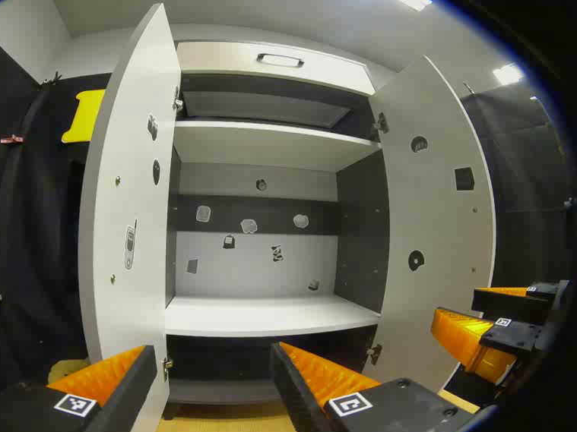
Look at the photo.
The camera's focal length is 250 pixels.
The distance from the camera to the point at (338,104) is 62cm.
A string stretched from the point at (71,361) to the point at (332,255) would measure 86cm.
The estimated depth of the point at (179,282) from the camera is 61cm.
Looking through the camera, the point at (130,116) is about 19cm away.
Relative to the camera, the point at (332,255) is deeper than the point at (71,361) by 42cm.
